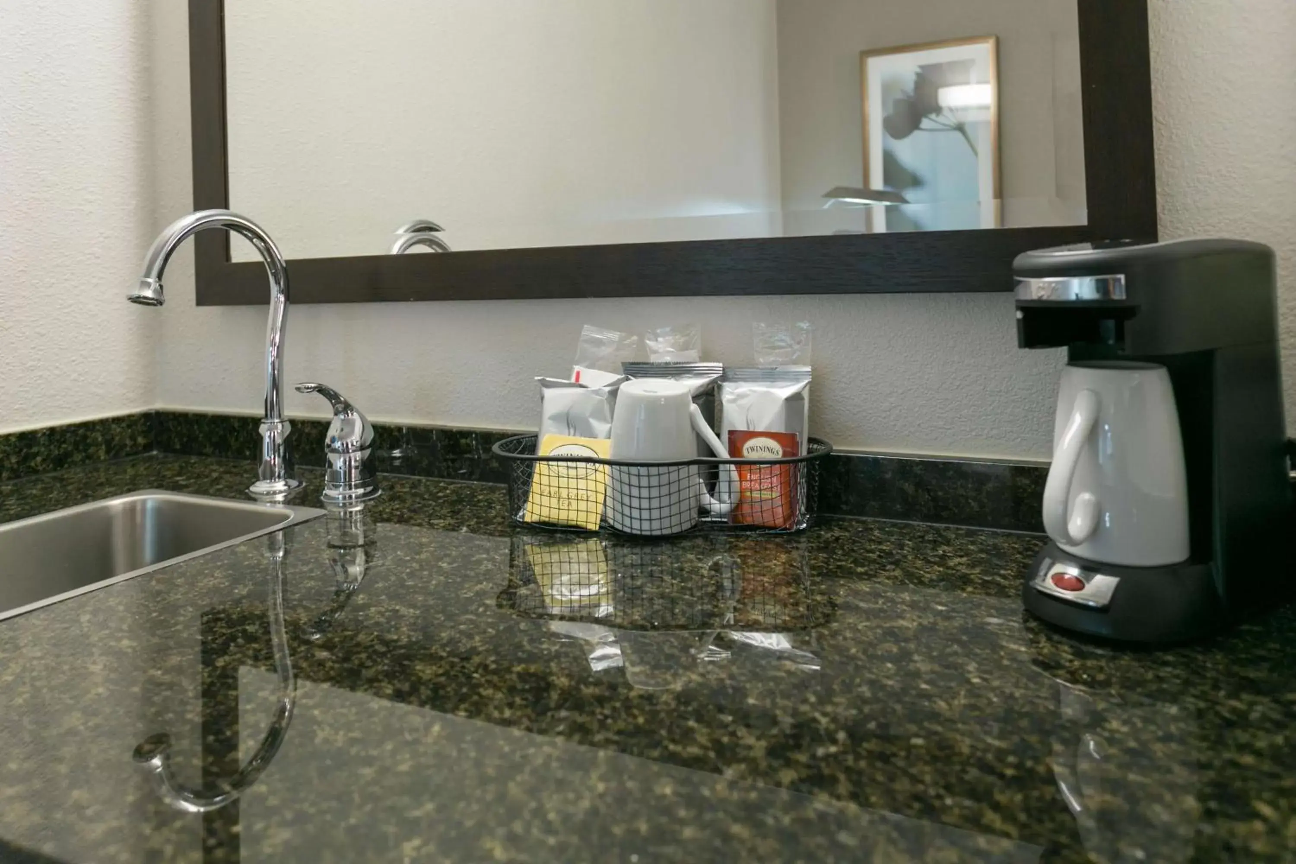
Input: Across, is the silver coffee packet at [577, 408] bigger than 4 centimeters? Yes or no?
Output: Yes
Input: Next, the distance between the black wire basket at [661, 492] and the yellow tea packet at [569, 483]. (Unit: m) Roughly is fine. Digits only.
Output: 0.07
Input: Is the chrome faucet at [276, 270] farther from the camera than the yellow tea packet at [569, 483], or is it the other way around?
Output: chrome faucet
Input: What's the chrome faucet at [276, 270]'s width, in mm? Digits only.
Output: 138
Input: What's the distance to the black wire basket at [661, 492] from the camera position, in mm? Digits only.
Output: 763
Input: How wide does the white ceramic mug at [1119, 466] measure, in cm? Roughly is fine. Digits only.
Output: 7
